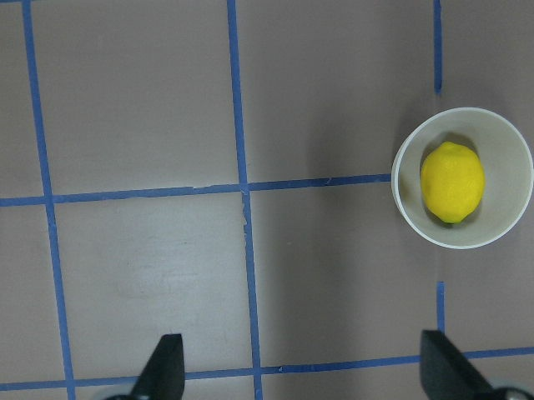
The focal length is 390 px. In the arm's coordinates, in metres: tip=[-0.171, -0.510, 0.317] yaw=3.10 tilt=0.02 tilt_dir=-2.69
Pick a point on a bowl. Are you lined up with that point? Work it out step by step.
Bowl: at (481, 129)
Where the gripper would land: (275, 222)
Error right in the picture ≈ 0.236 m
Error up in the picture ≈ 0.109 m
Picture right, in the arm's axes = (cos(yaw), sin(yaw)) = (cos(3.10), sin(3.10)) = (-0.999, 0.042)
Picture up, in the arm's axes = (-sin(yaw), cos(yaw)) = (-0.042, -0.999)
Move = error right × picture right + error up × picture up = 0.236 × (-0.999, 0.042) + 0.109 × (-0.042, -0.999) = (-0.240, -0.099) m
New position = tip + move = (-0.171, -0.510) + (-0.240, -0.099) = (-0.411, -0.609) m
Distance to move = √((-0.240)² + (-0.099)²) = 0.260 m
Lined up (within 0.02 m)? 0.260 ≥ 0.02, so no
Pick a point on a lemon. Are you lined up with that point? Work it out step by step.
Lemon: at (453, 181)
Where the gripper would land: (275, 222)
Error right in the picture ≈ 0.198 m
Error up in the picture ≈ 0.051 m
Picture right, in the arm's axes = (cos(yaw), sin(yaw)) = (cos(3.10), sin(3.10)) = (-0.999, 0.042)
Picture up, in the arm's axes = (-sin(yaw), cos(yaw)) = (-0.042, -0.999)
Move = error right × picture right + error up × picture up = 0.198 × (-0.999, 0.042) + 0.051 × (-0.042, -0.999) = (-0.200, -0.043) m
New position = tip + move = (-0.171, -0.510) + (-0.200, -0.043) = (-0.371, -0.553) m
Distance to move = √((-0.200)² + (-0.043)²) = 0.205 m
Lined up (within 0.02 m)? 0.205 ≥ 0.02, so no
